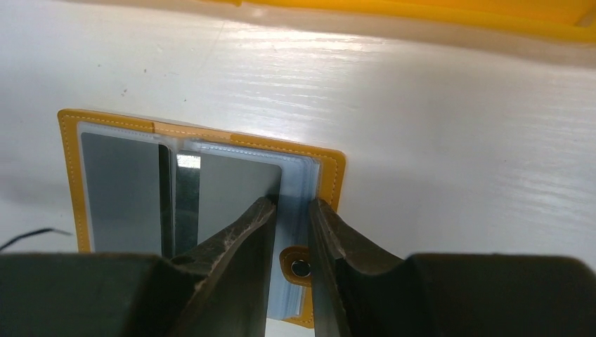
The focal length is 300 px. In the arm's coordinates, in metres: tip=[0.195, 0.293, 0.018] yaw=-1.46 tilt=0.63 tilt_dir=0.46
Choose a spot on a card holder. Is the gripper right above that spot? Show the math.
Card holder: at (166, 178)
Where the gripper would land: (292, 200)
Offset right in the picture: about -0.072 m
Offset up in the picture: about 0.005 m
Picture right, in the arm's axes = (cos(yaw), sin(yaw)) = (cos(-1.46), sin(-1.46)) = (0.111, -0.994)
Picture up, in the arm's axes = (-sin(yaw), cos(yaw)) = (0.994, 0.111)
Move = offset right * picture right + offset up * picture up = -0.072 * (0.111, -0.994) + 0.005 * (0.994, 0.111) = (-0.003, 0.072) m
New position = tip + move = (0.195, 0.293) + (-0.003, 0.072) = (0.192, 0.365) m
Distance to move = sqrt((-0.003)^2 + 0.072^2) = 0.072 m
Lined up (within 0.02 m)? 0.072 >= 0.02, so no
